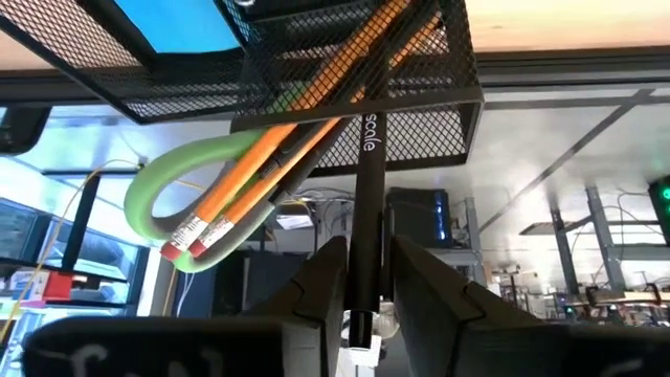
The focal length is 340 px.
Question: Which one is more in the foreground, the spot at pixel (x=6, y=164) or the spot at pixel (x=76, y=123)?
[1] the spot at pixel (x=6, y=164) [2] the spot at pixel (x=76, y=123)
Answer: 2

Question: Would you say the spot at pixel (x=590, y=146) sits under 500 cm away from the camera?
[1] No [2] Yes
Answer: 2

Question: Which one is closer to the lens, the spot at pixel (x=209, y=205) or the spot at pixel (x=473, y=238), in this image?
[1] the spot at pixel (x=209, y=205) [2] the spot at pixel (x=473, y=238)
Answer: 1

